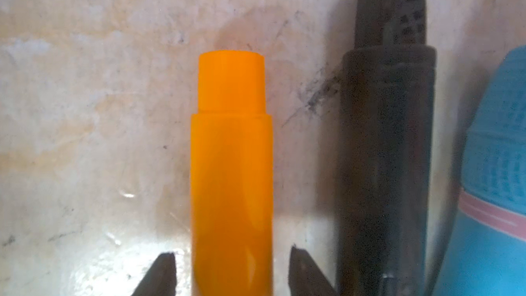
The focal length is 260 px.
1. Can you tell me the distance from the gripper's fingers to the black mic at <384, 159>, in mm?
roughly 68 mm
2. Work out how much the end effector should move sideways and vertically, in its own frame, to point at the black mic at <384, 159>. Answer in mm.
right 55 mm, then up 36 mm
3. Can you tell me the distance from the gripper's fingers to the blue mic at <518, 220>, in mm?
roughly 108 mm
